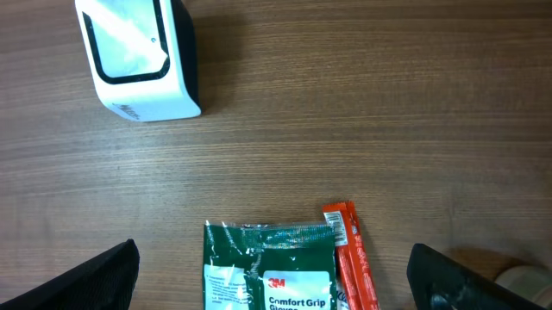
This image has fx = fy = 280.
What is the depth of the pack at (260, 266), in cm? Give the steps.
Real size ≈ 13.2 cm
Edge pixels: (203, 266), (335, 266)
Size in the image = 335 − 203 = 132 px
Distance = focal length × real size / size in the image = 280 × 13.2 / 132 = 28.0 cm
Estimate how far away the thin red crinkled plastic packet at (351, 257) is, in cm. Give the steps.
Real size ≈ 2.6 cm
Edge pixels: (338, 261), (364, 254)
Size in the image = √((364 − 338)² + (261 − 254)²) = 27 px
Distance = focal length × real size / size in the image = 280 × 2.6 / 27 = 27.0 cm
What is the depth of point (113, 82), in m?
0.255
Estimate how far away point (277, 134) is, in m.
0.296
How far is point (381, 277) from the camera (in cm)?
27.1
